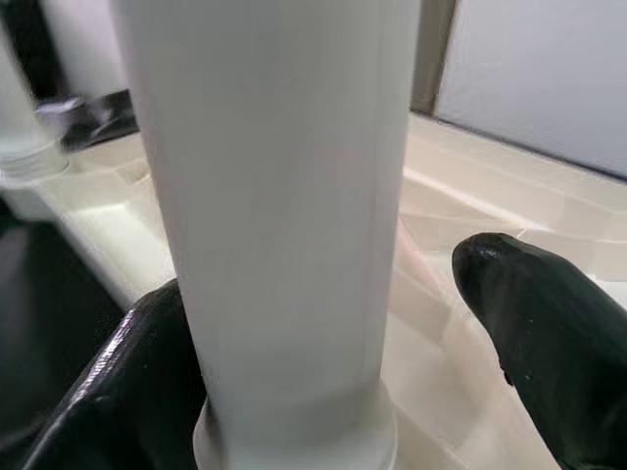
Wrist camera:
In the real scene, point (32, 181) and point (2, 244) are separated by 5 centimeters, point to point.
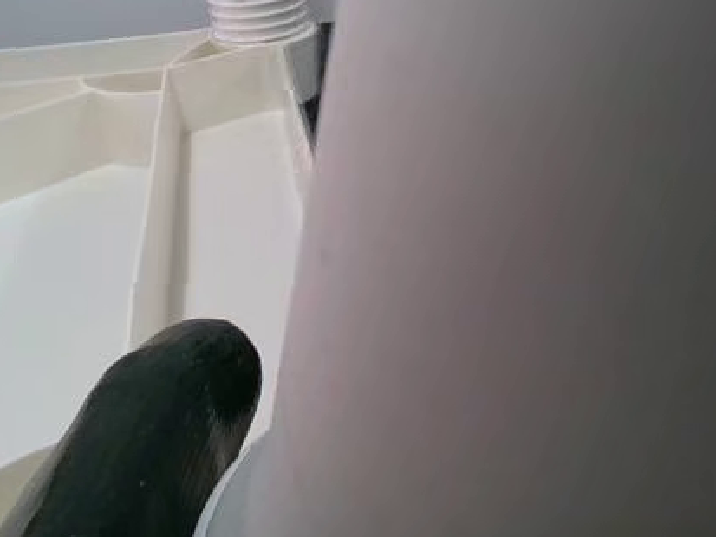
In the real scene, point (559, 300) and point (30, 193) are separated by 30 centimeters, point to point.
